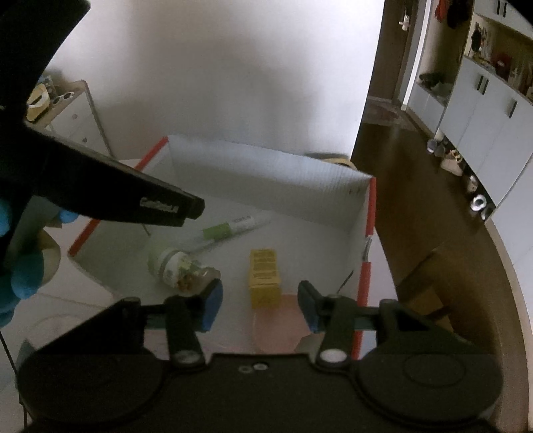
- In the photo, is the yellow carton at (265,276) further right or further left than the small jar?
A. left
B. right
- B
- If the gripper fingers can only open to 2 centimetres, is the yellow carton at (265,276) narrow enough to fit between them?
A. No
B. Yes
- A
